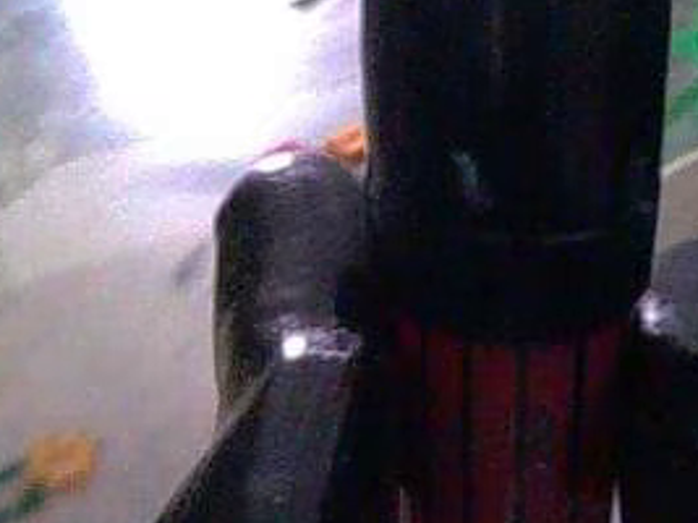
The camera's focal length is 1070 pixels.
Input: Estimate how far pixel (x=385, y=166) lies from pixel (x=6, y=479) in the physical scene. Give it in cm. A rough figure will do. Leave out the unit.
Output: 115
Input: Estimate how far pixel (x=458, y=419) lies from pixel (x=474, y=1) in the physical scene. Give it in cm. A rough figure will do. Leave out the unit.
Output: 4
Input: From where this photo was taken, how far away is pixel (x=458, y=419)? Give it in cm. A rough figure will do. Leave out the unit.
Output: 9
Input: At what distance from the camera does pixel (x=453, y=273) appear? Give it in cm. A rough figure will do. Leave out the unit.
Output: 8
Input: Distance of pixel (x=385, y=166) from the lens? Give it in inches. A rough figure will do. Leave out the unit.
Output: 3
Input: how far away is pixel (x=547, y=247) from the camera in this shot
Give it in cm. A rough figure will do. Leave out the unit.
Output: 8
